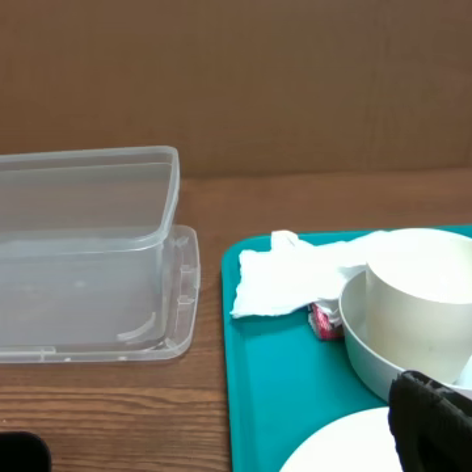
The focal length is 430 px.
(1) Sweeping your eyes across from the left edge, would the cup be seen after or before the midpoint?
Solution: After
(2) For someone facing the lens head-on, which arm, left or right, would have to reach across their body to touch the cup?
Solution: Right
